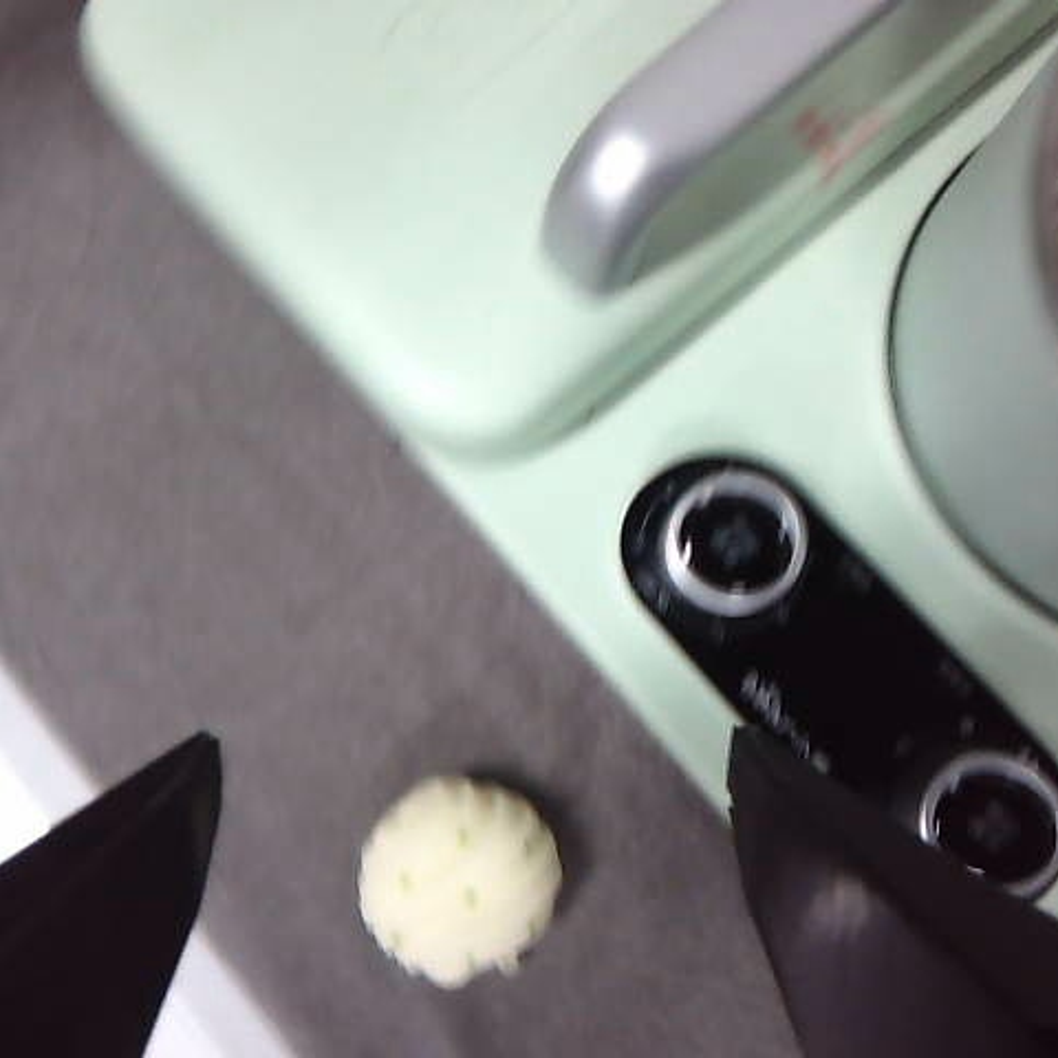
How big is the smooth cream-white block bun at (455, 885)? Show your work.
True size ≈ 5.4 cm
Opposite edges: (413, 970), (504, 789)
Apparent size = √((504 - 413)² + (970 - 789)²) = 203 px
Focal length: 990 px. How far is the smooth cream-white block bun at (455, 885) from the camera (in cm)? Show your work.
Depth = focal length × true size / apparent size = 990 × 5.4 / 203 = 26.3 cm
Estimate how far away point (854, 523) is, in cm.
25.0
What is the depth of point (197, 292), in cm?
33.1
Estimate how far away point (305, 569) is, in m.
0.316
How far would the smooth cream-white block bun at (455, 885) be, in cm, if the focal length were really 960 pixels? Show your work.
Depth = focal length × true size / apparent size = 960 × 5.4 / 203 = 25.5 cm
